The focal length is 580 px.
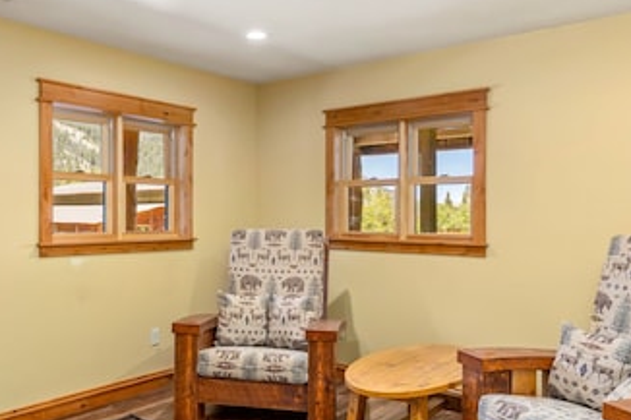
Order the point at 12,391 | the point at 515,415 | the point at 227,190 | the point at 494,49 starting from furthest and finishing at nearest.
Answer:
the point at 227,190
the point at 494,49
the point at 12,391
the point at 515,415

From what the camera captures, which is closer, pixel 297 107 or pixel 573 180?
pixel 573 180

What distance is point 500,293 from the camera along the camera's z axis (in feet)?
12.8

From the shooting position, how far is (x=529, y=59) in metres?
3.83

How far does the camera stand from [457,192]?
166 inches

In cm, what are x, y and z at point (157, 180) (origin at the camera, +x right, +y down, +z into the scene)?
(-123, -22, 438)

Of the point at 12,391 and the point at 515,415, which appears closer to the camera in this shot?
the point at 515,415

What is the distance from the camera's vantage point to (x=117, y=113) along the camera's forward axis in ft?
13.1

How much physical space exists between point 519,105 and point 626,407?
2218mm

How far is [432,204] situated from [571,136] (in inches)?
41.1

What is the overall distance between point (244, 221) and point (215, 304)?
0.77 m

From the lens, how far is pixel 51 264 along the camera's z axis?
11.7ft

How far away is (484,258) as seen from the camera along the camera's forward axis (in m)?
3.98

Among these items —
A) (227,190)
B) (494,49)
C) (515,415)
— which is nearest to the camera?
(515,415)

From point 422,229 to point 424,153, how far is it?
0.56 metres

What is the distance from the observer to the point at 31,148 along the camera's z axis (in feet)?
11.3

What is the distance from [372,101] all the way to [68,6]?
2.28m

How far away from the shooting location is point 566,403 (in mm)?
2728

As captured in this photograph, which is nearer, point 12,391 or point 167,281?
point 12,391

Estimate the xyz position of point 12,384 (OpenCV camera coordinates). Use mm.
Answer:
(-1844, 1058, 3348)

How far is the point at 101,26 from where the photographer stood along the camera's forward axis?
136 inches

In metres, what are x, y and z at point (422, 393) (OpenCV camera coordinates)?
(0.50, 0.87, 2.80)

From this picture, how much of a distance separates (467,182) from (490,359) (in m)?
1.61
